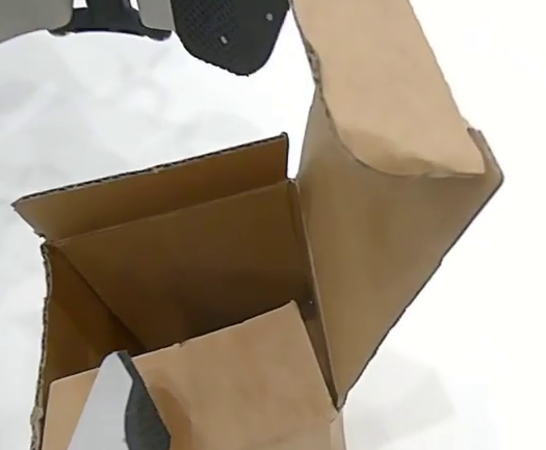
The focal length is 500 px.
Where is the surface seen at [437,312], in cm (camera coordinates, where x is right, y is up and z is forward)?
(7.4, -4.3, 23.2)

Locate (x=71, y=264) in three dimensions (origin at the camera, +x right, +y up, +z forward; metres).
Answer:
(-0.067, -0.015, 0.186)

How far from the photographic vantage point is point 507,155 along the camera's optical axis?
28.8 cm

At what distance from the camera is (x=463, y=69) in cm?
34.1

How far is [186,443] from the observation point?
0.14 meters

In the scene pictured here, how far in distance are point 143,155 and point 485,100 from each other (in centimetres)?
21.2

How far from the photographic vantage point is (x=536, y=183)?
0.894 ft

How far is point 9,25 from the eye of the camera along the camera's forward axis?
0.18 meters

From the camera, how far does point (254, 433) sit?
14.0 cm

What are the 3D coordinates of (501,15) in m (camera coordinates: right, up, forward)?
(0.168, 0.161, 0.376)

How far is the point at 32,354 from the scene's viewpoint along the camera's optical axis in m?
0.25

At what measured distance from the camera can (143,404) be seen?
0.358 feet

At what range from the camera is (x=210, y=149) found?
31.7cm
